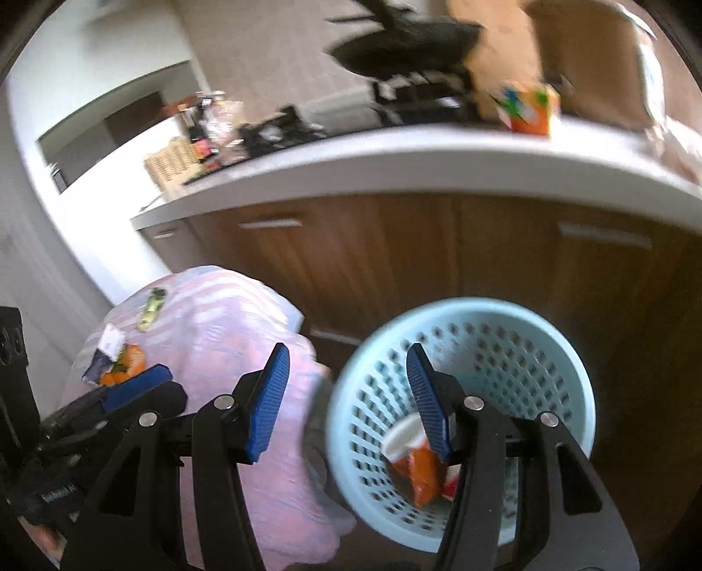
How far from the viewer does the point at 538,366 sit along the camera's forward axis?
0.26 metres

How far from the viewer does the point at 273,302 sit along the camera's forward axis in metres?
0.44

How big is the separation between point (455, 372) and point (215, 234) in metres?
0.55

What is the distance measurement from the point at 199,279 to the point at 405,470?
1.386ft

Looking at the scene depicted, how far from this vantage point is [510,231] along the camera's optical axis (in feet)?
0.91

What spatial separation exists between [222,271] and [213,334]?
0.438 ft

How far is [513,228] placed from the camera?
0.27 metres

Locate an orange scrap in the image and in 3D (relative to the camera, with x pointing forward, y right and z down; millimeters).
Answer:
(125,365), at (258, -302, 106)

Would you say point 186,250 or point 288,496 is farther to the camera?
point 186,250

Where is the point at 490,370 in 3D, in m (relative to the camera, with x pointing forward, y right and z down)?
(0.341, 0.202, 0.122)

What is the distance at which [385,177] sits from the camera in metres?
0.28

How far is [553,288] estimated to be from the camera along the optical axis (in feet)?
0.98

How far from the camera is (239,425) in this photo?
0.07 meters

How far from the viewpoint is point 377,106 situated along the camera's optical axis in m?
0.46

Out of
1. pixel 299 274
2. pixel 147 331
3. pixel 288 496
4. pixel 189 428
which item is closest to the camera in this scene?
pixel 189 428

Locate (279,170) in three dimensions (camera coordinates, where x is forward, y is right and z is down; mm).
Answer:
(335, -96, -156)

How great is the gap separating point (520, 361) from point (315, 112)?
914 millimetres

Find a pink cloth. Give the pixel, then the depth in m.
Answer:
(228,334), 0.303 m

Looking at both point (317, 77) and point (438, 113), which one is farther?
point (317, 77)
